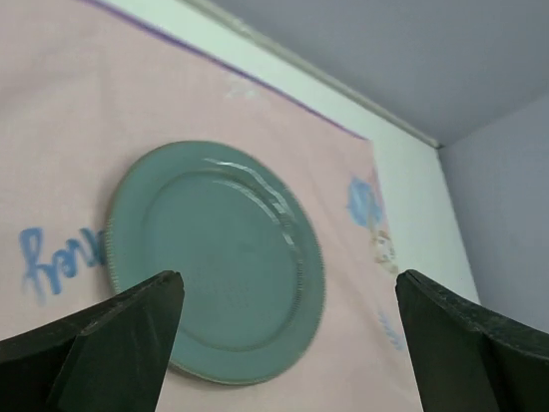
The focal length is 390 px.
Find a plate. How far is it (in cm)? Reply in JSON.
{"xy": [199, 210], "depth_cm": 34.4}
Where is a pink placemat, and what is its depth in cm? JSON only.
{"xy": [86, 91], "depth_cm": 31.4}
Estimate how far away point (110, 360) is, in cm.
9.6
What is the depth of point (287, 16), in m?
0.510
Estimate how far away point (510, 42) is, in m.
0.605
